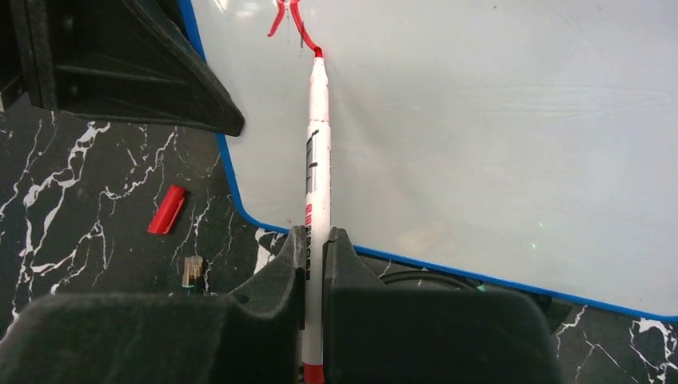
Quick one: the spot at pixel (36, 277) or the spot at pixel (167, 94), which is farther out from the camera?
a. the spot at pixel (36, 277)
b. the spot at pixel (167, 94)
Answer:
a. the spot at pixel (36, 277)
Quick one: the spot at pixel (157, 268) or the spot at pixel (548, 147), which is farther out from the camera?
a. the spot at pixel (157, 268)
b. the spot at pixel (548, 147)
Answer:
a. the spot at pixel (157, 268)
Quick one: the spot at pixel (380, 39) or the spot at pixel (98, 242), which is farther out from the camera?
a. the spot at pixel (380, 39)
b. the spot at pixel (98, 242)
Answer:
b. the spot at pixel (98, 242)
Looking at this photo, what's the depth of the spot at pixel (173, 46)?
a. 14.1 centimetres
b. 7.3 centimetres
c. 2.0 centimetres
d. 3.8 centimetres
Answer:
a. 14.1 centimetres
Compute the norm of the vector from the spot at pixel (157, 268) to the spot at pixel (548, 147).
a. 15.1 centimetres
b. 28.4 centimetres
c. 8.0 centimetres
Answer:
b. 28.4 centimetres
